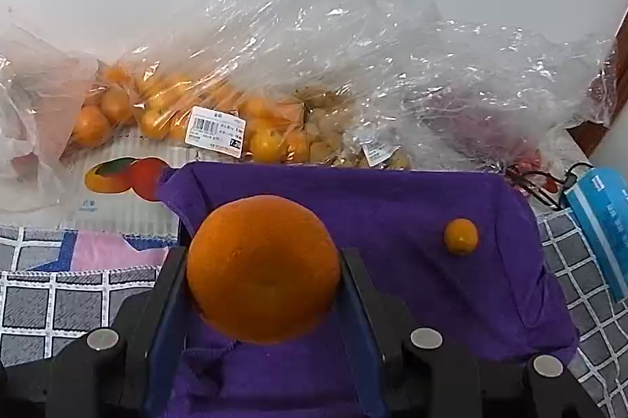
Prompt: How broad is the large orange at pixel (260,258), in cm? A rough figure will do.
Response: 4cm

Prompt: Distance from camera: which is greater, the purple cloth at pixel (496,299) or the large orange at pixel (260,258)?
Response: the purple cloth

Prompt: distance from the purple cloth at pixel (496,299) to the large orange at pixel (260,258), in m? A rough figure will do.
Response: 0.33m

